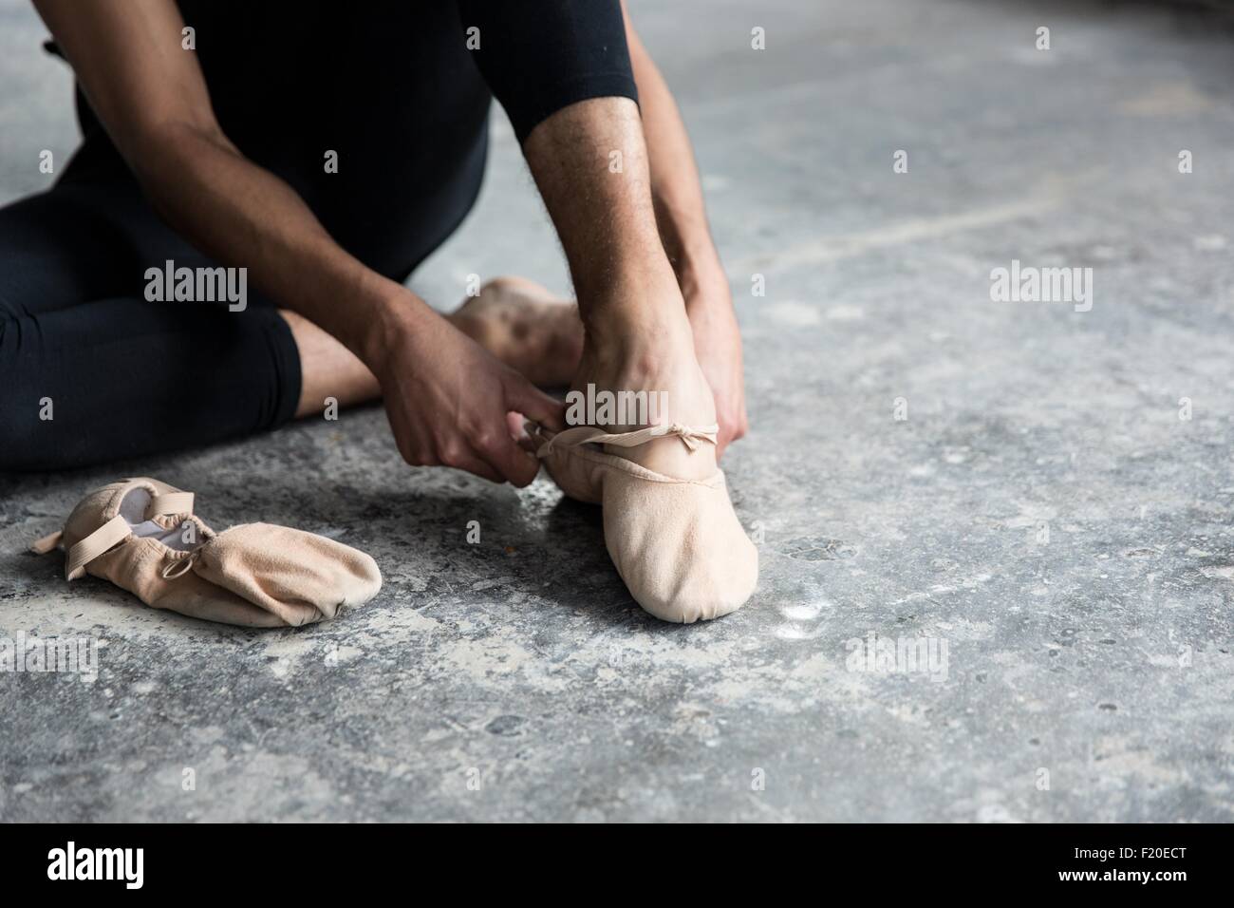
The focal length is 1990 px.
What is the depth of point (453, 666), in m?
1.285
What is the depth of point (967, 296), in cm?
189.3
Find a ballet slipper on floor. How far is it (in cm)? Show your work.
Pixel: (210, 561)
Edge pixels: (42, 539), (373, 595)
Span in the image = √((373 − 42)² + (595 − 539)²) = 336 px
Actual span ≈ 22.5 cm
Depth = focal length × actual span ÷ span in the image = 1990 × 22.5 ÷ 336 = 133.3 cm
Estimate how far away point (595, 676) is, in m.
1.273
